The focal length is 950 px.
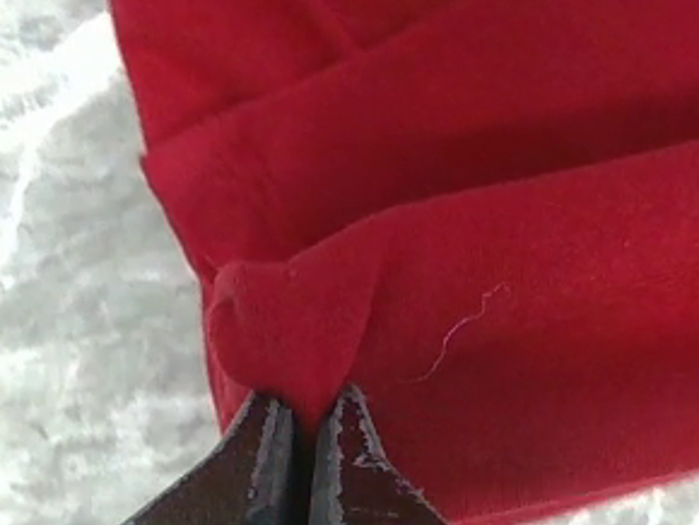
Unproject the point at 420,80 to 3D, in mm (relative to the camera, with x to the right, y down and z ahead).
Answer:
(17, -44, 231)

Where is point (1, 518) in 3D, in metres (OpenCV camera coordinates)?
(-0.097, 0.071, 0.260)

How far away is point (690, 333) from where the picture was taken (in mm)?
168

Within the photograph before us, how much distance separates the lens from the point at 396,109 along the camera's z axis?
23.0 cm

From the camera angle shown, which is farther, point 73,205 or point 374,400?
point 73,205

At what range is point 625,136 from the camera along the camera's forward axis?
249 mm

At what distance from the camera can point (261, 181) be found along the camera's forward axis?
225 mm

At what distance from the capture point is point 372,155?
23.1 centimetres

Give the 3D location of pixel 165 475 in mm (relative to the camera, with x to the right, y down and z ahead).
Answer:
(-53, 61, 268)

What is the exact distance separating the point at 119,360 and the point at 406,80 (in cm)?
10.4

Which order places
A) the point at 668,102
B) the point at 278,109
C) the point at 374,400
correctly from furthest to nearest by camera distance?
the point at 668,102
the point at 278,109
the point at 374,400

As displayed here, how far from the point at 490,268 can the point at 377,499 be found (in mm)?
68

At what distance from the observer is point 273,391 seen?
13.5 cm

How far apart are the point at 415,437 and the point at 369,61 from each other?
105 mm

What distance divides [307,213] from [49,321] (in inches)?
2.88

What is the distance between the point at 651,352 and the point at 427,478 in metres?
0.05

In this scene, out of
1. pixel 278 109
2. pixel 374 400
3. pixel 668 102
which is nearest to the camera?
pixel 374 400

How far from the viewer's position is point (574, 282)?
0.524ft

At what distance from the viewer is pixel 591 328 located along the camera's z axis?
16.2 cm

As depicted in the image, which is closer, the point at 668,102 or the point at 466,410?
the point at 466,410

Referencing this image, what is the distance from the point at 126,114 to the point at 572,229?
0.12m

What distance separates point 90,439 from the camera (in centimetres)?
25.7
